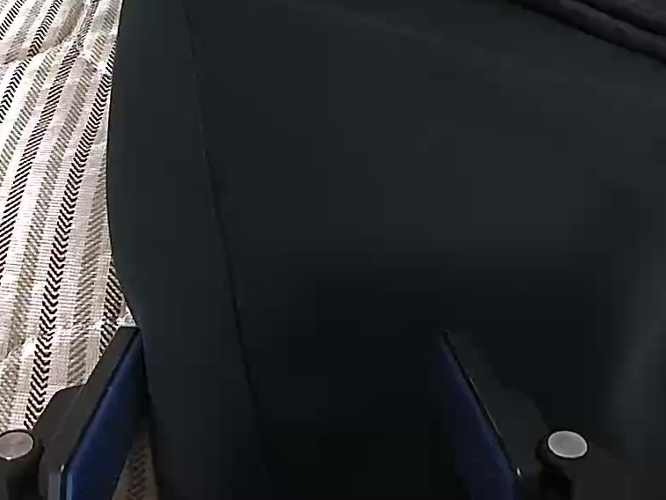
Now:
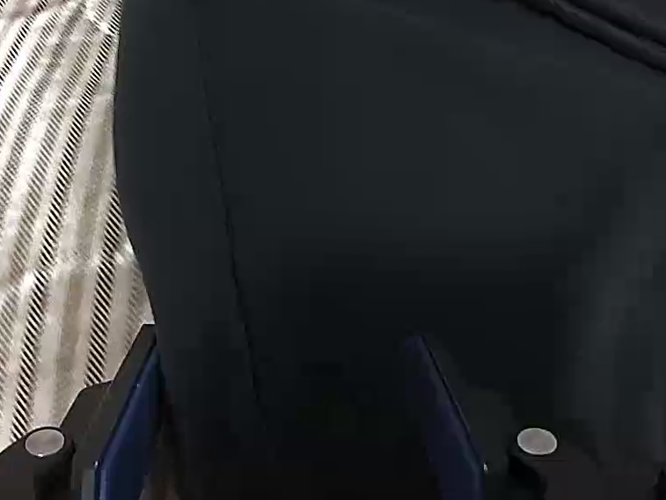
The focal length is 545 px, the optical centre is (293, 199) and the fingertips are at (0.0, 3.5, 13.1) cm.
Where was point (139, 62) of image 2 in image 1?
[133, 96]
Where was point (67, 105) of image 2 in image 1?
[63, 156]
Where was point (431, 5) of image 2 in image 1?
[446, 22]
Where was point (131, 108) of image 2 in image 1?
[125, 145]
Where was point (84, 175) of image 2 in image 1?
[82, 232]
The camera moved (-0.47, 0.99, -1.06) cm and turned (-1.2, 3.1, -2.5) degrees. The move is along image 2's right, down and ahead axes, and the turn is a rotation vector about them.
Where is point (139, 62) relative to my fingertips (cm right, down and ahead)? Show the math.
Match in image 1: (133, 96)
Lens distortion: too large to triangulate
Depth ~ 14.7 cm
Right of the camera ~ -4.4 cm
Down from the camera ~ -3.9 cm
Offset = (right, down, depth) - fingertips = (-4.4, -3.9, 14.7) - (0.0, 3.5, 13.1) = (-4.4, -7.4, 1.6) cm
Is that point where the fingertips would close? no
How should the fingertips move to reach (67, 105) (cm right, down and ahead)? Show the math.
Match in image 1: (63, 156)
Lens distortion: too large to triangulate
Depth ~ 15.3 cm
Right of the camera ~ -6.8 cm
Down from the camera ~ -2.8 cm
Offset = (right, down, depth) - fingertips = (-6.8, -2.8, 15.3) - (0.0, 3.5, 13.1) = (-6.8, -6.3, 2.2) cm
Is that point where the fingertips would close? no
